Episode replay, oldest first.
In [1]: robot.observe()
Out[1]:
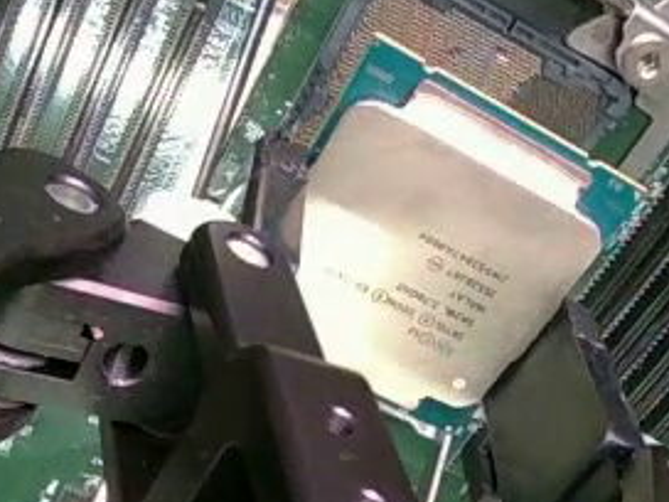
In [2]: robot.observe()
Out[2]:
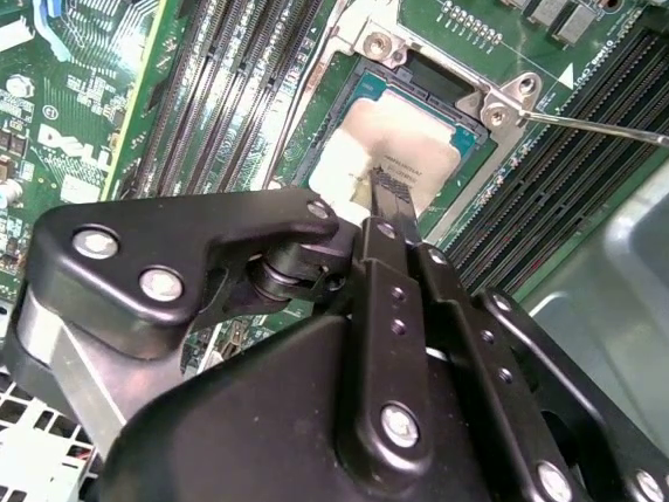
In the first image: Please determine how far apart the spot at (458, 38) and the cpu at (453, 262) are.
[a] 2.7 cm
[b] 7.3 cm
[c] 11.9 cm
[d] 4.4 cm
[d] 4.4 cm
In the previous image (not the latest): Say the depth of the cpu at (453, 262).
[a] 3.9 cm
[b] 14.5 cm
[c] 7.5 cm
[b] 14.5 cm
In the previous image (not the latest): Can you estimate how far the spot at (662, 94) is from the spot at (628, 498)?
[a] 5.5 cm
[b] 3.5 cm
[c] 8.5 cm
[c] 8.5 cm
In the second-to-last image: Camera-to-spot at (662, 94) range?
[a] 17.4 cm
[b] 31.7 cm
[a] 17.4 cm
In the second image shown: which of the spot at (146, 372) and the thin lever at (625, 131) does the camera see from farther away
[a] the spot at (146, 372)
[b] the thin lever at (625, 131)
[b] the thin lever at (625, 131)
